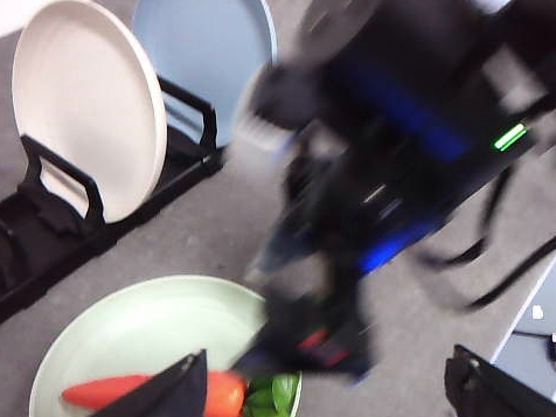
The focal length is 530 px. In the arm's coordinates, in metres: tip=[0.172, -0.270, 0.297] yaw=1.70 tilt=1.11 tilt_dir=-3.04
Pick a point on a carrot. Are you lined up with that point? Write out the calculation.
Carrot: pixel (226, 386)
Where the gripper would land if lowered straight down: below the image
Offset right in the image ≈ -0.066 m
Offset up in the image ≈ 0.130 m
Image right, in the arm's axes = (cos(yaw), sin(yaw)) = (cos(1.70), sin(1.70)) = (-0.129, 0.992)
Image up, in the arm's axes = (-sin(yaw), cos(yaw)) = (-0.992, -0.129)
Move = offset right × image right + offset up × image up = -0.066 × (-0.129, 0.992) + 0.130 × (-0.992, -0.129) = (-0.120, -0.082) m
Target = tip + move = (0.172, -0.270) + (-0.120, -0.082) = (0.052, -0.352) m
Length of the move = √((-0.120)² + (-0.082)²) = 0.145 m
Lined up (within 0.02 m)? 0.145 ≥ 0.02, so no
